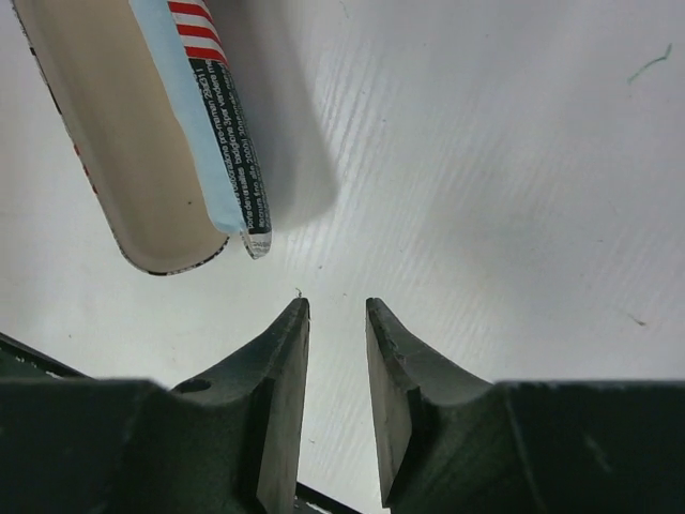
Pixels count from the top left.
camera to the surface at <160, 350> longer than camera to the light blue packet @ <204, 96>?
Yes.
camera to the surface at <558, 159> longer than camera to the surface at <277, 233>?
No.
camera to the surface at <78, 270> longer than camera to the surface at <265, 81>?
Yes.
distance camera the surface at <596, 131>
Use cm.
17 cm.
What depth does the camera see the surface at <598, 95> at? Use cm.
17 cm.
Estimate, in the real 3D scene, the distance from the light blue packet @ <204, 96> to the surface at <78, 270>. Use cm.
20 cm.
